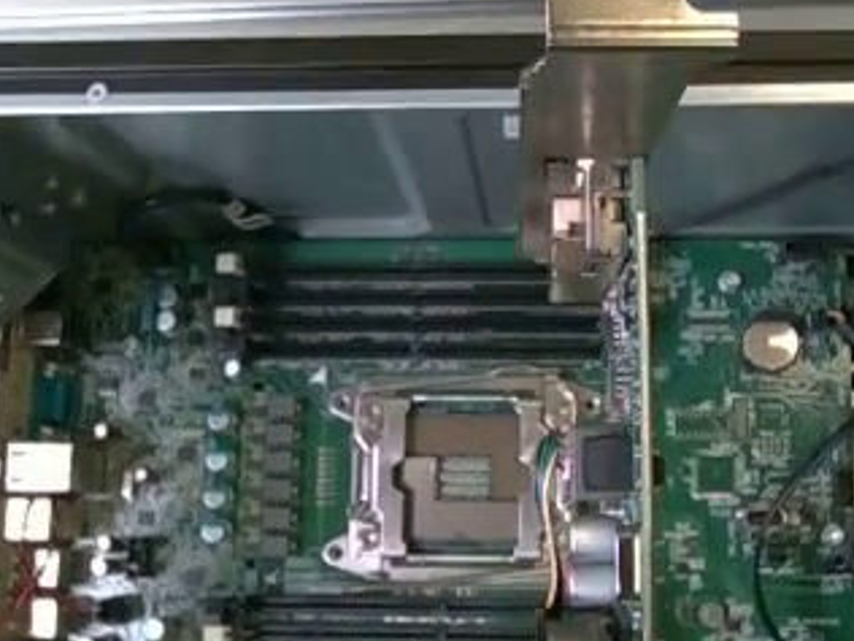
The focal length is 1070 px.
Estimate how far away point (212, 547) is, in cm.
39.7
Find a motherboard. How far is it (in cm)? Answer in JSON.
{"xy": [355, 450], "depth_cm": 39.5}
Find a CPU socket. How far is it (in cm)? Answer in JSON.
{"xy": [444, 450], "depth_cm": 39.5}
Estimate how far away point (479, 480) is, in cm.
39.4
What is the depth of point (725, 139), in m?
0.29
